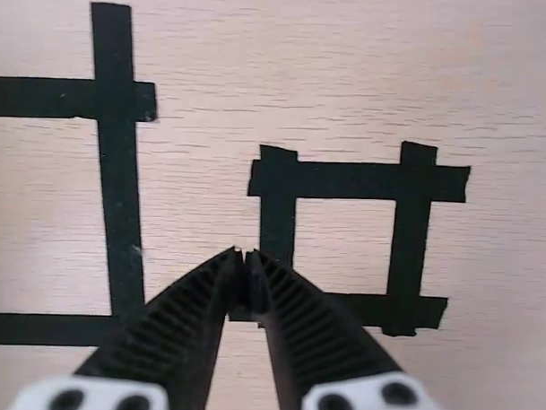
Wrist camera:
What's the z-distance of point column 426, row 139 from the camera, in centimetres? Number only.
=> 20.2
Could you work out the distance between point column 404, row 315 and point column 412, row 242, in centimetres? Number only.
=> 4.1
What distance separates the small tape square at column 344, row 239 from the camera, in centimetres? Number only.
=> 21.3
what is distance of point column 404, row 315 to the camera
(in centimetres) Number only.
=> 22.3
Using depth, how far is point column 213, row 189 from the small tape square at column 344, row 239, in centimetres? Number only.
=> 7.2
Along the viewing direction, how far away is point column 388, row 328, in centimetres? Number only.
=> 22.5
